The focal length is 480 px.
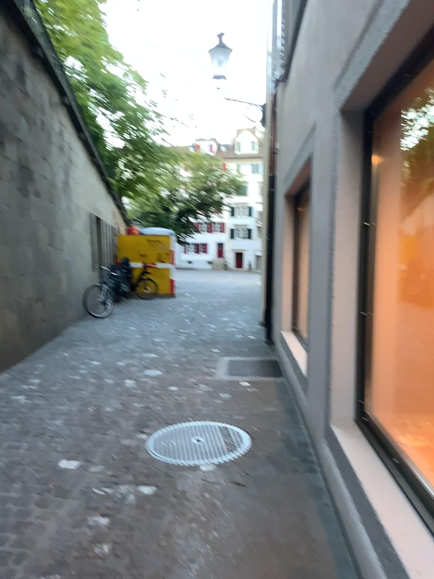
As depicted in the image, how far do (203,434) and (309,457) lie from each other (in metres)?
0.82

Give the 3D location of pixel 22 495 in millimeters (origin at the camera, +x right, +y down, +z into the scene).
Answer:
(-1035, 1134, 2572)

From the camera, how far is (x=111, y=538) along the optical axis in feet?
7.23

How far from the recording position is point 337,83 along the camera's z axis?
2547 mm

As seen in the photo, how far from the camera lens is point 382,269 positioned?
259cm

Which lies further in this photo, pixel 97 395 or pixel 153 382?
pixel 153 382

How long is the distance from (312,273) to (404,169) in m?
0.93

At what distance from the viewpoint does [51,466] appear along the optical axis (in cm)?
292

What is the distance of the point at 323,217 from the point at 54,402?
2.75 metres

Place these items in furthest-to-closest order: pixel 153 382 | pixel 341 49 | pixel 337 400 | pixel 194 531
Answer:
pixel 153 382, pixel 337 400, pixel 341 49, pixel 194 531

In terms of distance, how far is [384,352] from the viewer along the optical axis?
8.61 ft

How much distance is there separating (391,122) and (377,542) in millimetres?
2001

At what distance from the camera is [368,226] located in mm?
2604

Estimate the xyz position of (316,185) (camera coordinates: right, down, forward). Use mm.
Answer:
(673, -655, 3223)

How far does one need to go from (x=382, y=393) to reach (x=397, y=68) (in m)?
1.64

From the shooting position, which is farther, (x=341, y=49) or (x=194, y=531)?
(x=341, y=49)

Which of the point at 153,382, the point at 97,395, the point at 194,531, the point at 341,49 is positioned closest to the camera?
the point at 194,531

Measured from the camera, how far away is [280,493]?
8.54 ft

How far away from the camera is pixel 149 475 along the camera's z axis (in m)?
2.84

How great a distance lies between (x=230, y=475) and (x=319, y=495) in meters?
0.54

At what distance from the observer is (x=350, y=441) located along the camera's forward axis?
243 centimetres

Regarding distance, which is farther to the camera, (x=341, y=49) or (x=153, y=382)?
(x=153, y=382)

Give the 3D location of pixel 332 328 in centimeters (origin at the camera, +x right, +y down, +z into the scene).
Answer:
(65, 25, 268)
